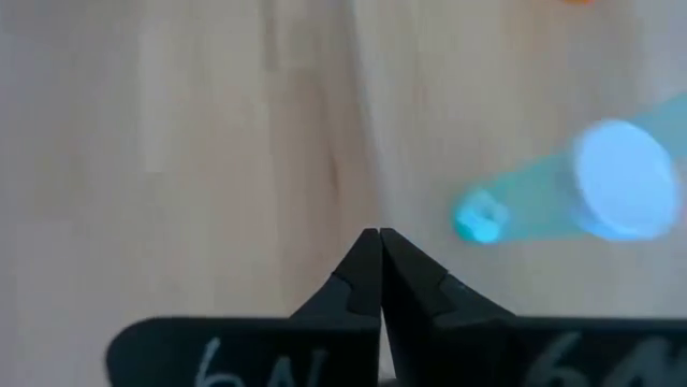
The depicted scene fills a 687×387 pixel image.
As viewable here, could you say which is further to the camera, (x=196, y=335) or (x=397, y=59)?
(x=397, y=59)

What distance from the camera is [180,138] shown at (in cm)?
26.9

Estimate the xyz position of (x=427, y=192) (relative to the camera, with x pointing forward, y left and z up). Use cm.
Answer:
(29.5, -7.2, -0.2)

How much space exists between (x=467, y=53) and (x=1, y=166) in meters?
0.391

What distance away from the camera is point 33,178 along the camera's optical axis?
244mm

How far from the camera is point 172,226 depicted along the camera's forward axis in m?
0.253

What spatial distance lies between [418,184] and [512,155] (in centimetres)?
9.9

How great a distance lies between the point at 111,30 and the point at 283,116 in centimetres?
15.6

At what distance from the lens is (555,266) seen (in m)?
0.301

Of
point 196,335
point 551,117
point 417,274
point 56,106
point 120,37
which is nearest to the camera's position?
point 196,335

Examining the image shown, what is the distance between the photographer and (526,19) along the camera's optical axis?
0.357 metres

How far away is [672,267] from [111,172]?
1.615ft

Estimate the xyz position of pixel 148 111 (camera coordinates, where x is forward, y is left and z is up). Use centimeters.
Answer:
(26.9, 15.2, 6.2)

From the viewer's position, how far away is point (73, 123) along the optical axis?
25.7 centimetres

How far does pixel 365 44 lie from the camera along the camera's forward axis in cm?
31.8

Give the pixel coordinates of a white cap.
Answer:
[581,194]

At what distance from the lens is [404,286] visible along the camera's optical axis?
0.075m
